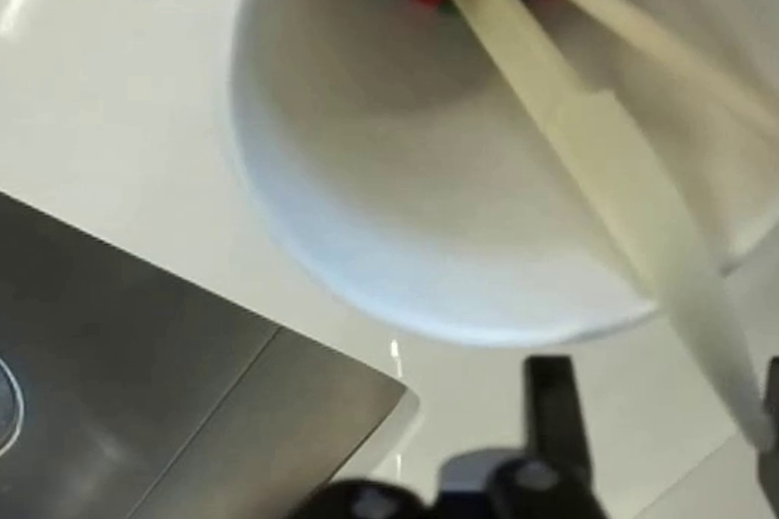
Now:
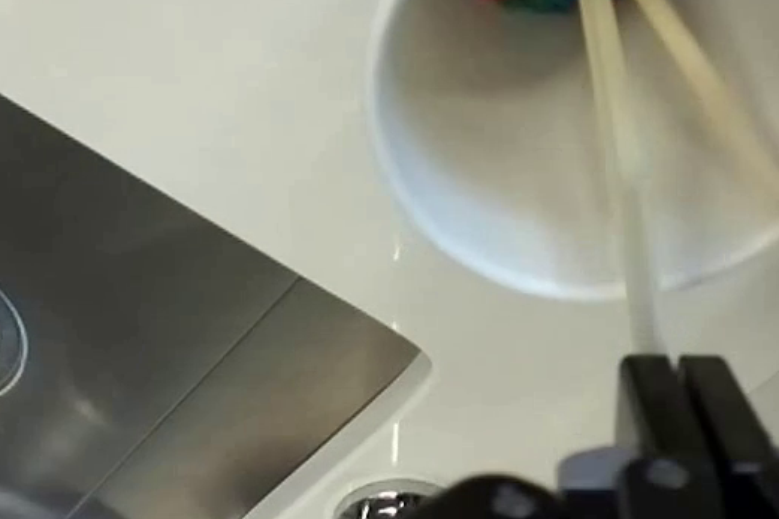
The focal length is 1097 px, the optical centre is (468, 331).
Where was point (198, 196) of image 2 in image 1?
[139, 242]
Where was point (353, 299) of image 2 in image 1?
[323, 337]
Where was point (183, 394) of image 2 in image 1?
[189, 435]
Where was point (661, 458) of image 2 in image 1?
on the gripper
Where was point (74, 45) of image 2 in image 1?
out of view
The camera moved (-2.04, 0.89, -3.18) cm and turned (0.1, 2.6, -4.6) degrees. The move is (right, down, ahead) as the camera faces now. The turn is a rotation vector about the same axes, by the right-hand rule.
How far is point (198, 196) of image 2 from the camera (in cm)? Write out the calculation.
Match in image 1: (139, 242)
Lens distortion: small
Without the rotation = (139, 242) rotated by (-0.1, -2.6, 4.6) degrees = (92, 214)
Disparity in x = 92 - 198 = -106 px
Pixels from centre = 92 - 468 = -376 px
Depth = (focal length * move right - pixels from centre * move ahead) / disparity = (1097 * (-2.04) - (-376) * (-3.18)) / (-106) = (-2237.88 - 1195.68) / (-106) = -3433.56 / (-106) = 32.4 cm
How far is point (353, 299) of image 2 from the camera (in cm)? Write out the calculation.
Match in image 1: (323, 337)
Lens distortion: small
Without the rotation = (323, 337) rotated by (-0.1, -2.6, 4.6) degrees = (272, 325)
Disparity in x = 272 - 353 = -81 px
Pixels from centre = 272 - 468 = -196 px
Depth = (focal length * move right - pixels from centre * move ahead) / disparity = (1097 * (-2.04) - (-196) * (-3.18)) / (-81) = (-2237.88 - 623.28) / (-81) = -2861.16 / (-81) = 35.3 cm
